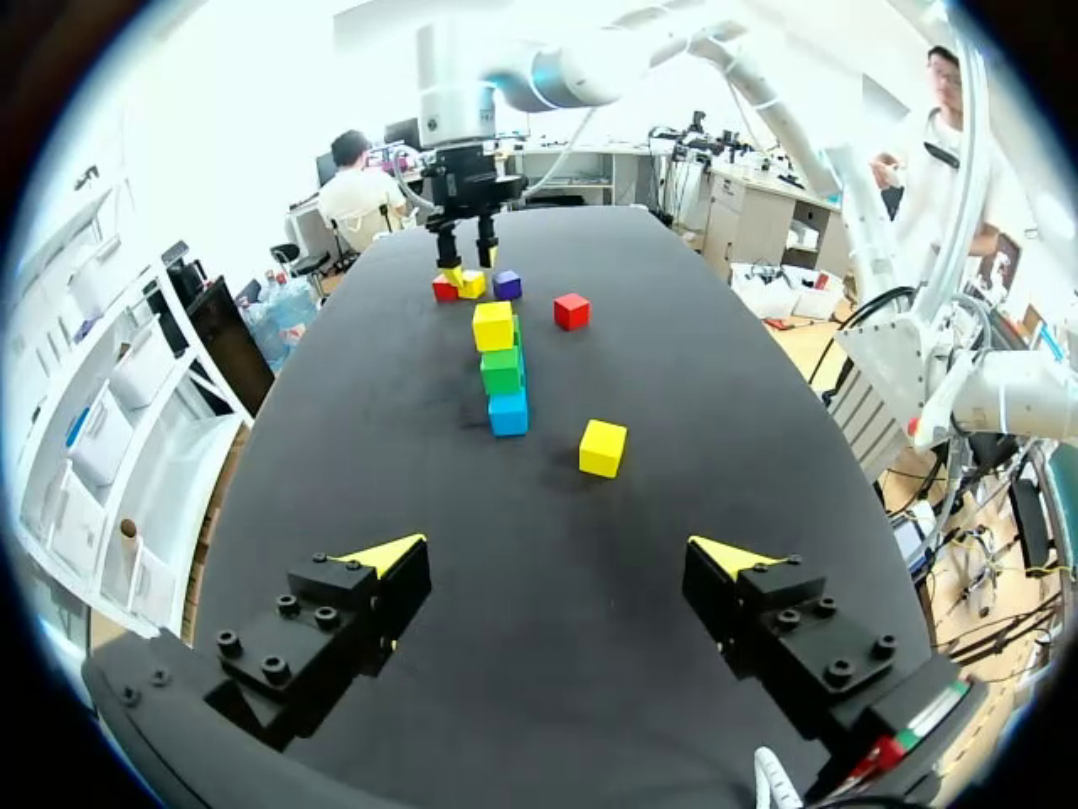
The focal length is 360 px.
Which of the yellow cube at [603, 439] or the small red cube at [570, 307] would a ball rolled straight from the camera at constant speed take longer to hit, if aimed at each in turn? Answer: the small red cube
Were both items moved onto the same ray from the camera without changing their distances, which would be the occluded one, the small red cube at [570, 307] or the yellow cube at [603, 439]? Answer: the small red cube
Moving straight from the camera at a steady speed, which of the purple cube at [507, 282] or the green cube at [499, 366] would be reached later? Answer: the purple cube
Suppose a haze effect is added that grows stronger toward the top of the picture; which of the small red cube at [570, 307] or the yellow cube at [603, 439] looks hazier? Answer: the small red cube
